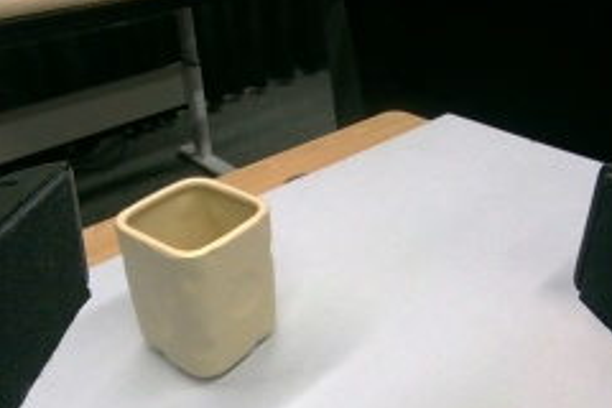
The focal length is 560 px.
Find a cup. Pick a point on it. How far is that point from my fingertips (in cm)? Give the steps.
Where the fingertips would meet: at (342, 222), depth ≈ 11.2 cm
Cup: at (192, 230), depth ≈ 40.8 cm
Ahead = object depth − fingertip depth = 40.8 − 11.2 = 29.6 cm
Right of the fingertips ≈ -8.4 cm
Down from the fingertips ≈ 1.2 cm
Straight-line distance = √(ahead² + right² + down²) = √(29.6² + (-8.4)² + 1.2²) = 30.8 cm
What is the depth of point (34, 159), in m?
2.127
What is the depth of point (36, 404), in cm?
36.8
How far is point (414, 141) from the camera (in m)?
0.692
